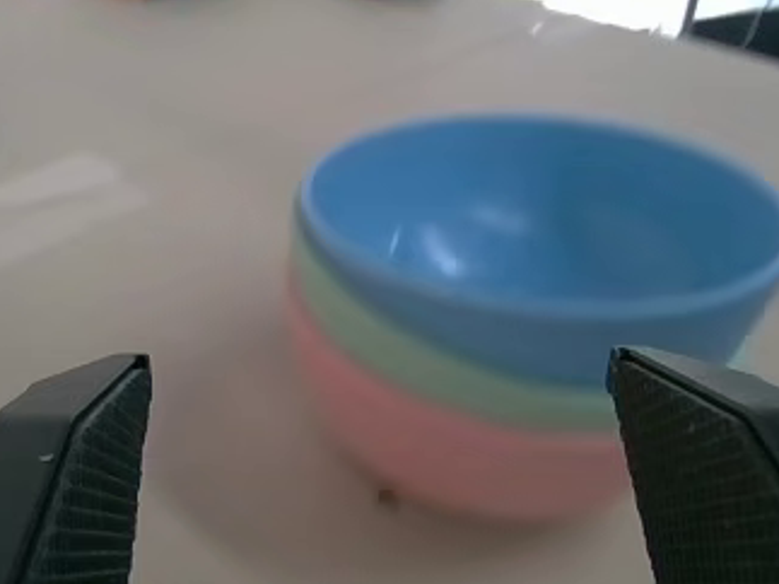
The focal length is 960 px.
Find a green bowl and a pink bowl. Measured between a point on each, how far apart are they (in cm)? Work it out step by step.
Green bowl: pixel (420, 351), depth ~ 22.6 cm
Pink bowl: pixel (459, 454), depth ~ 24.1 cm
Gap in the image plane ~ 2.9 cm
Depth gap = 24.1 - 22.6 = 1.5 cm
Distance = sqrt(gap in the image plane**2 + depth gap**2) = sqrt(2.9**2 + 1.5**2) = 3.3 cm
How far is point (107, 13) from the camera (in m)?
0.67
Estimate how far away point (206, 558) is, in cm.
25.5
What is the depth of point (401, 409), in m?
0.24
